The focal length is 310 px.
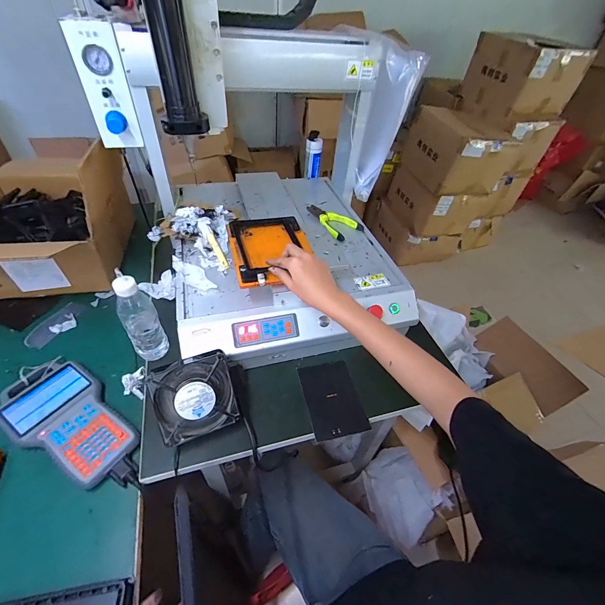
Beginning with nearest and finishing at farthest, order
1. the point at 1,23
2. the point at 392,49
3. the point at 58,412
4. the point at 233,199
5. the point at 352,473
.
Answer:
1. the point at 58,412
2. the point at 392,49
3. the point at 233,199
4. the point at 352,473
5. the point at 1,23

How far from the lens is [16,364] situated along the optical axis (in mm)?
601

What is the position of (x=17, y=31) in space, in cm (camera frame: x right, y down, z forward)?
(-138.6, -131.9, 150.6)

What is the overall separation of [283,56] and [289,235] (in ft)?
1.428

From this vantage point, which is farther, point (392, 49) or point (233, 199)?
point (233, 199)

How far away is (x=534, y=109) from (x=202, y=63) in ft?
6.021

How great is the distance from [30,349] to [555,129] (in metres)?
2.368

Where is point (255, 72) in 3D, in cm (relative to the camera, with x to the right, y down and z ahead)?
(-11.3, -55.5, 74.6)

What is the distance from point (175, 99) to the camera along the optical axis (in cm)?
51.5

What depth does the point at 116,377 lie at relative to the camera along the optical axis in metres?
0.590

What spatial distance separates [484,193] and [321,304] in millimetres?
1781

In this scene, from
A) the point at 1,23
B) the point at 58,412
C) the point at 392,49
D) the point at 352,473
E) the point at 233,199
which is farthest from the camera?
the point at 1,23

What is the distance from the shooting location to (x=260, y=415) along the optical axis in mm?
547

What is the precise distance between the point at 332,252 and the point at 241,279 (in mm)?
199

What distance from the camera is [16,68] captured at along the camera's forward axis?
5.275 feet

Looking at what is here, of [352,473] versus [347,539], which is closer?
[347,539]

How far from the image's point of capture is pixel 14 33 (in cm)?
150.5

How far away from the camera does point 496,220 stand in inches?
80.15

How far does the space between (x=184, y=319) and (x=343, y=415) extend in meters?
0.331

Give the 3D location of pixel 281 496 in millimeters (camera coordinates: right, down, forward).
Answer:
(-42, 394, 627)

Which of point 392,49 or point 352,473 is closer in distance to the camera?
point 392,49

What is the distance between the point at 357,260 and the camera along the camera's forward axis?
68.7cm

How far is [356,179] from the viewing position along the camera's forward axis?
828 mm
